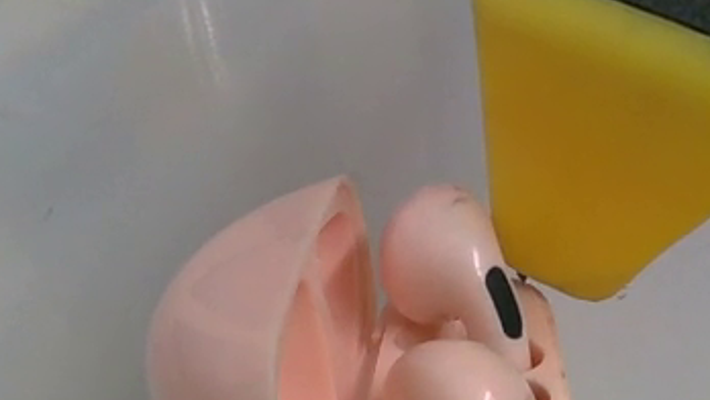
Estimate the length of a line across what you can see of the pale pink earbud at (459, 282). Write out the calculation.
Physical size ≈ 1.2 cm
Opposite edges: (394, 305), (504, 268)
Size in pixels = √((504 − 394)² + (305 − 268)²) = 116 px
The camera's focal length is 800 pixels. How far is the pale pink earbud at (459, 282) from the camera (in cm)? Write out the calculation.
Distance from the camera = focal length × physical size ÷ size in pixels = 800 × 1.2 ÷ 116 = 8.3 cm
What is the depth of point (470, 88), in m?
0.368
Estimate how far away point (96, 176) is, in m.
0.328
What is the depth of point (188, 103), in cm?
36.7
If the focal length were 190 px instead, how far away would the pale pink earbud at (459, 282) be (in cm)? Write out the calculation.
Distance from the camera = focal length × physical size ÷ size in pixels = 190 × 1.2 ÷ 116 = 2.0 cm
